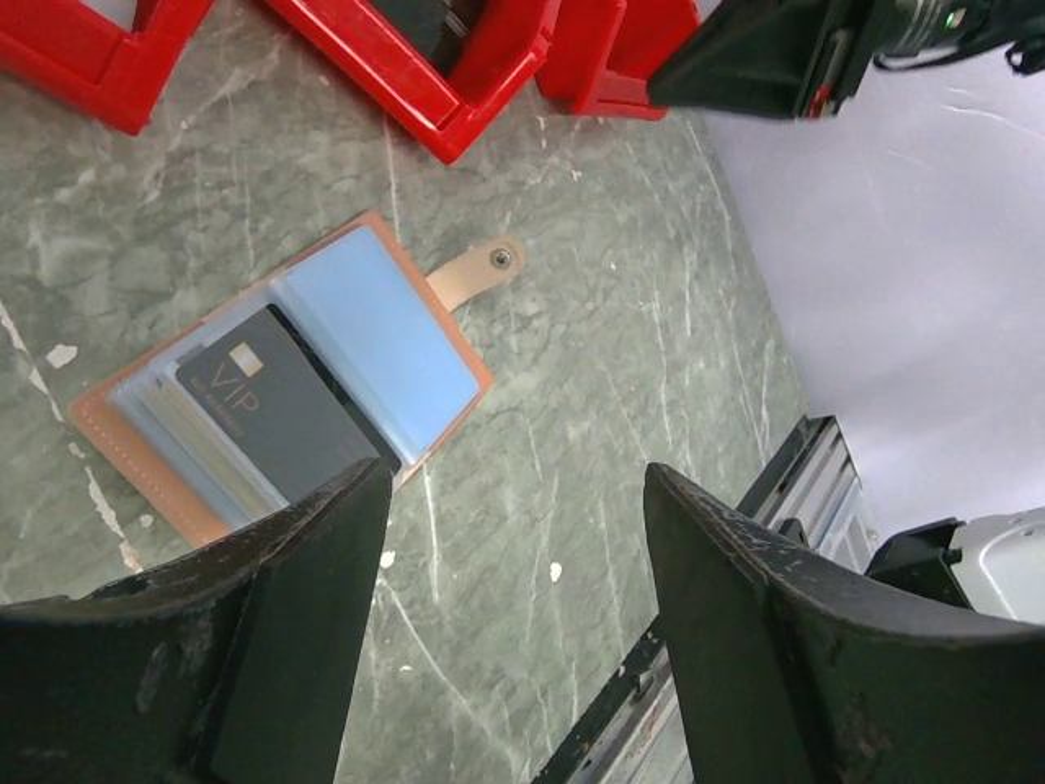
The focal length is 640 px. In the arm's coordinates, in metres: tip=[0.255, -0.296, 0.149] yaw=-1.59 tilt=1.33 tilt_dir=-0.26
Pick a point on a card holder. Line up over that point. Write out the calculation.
Card holder: pixel (376, 319)
Going straight down, the gripper lands at: (271, 536)
Error right in the image ≈ 0.026 m
Error up in the image ≈ 0.097 m
Image right, in the arm's axes = (cos(yaw), sin(yaw)) = (cos(-1.59), sin(-1.59)) = (-0.019, -1.000)
Image up, in the arm's axes = (-sin(yaw), cos(yaw)) = (1.000, -0.019)
Move = error right * image right + error up * image up = 0.026 * (-0.019, -1.000) + 0.097 * (1.000, -0.019) = (0.097, -0.028) m
Goal = tip + move = (0.255, -0.296) + (0.097, -0.028) = (0.352, -0.324) m
Length of the move = sqrt(0.097^2 + (-0.028)^2) = 0.101 m
Lined up already (within 0.02 m)? 0.101 >= 0.02, so no
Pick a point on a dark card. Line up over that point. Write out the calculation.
Dark card: pixel (255, 379)
Going straight down, the gripper lands at: (271, 536)
Error right in the image ≈ -0.023 m
Error up in the image ≈ 0.052 m
Image right, in the arm's axes = (cos(yaw), sin(yaw)) = (cos(-1.59), sin(-1.59)) = (-0.019, -1.000)
Image up, in the arm's axes = (-sin(yaw), cos(yaw)) = (1.000, -0.019)
Move = error right * image right + error up * image up = -0.023 * (-0.019, -1.000) + 0.052 * (1.000, -0.019) = (0.052, 0.022) m
Goal = tip + move = (0.255, -0.296) + (0.052, 0.022) = (0.307, -0.274) m
Length of the move = sqrt(0.052^2 + 0.022^2) = 0.056 m
Lined up already (within 0.02 m)? 0.056 >= 0.02, so no
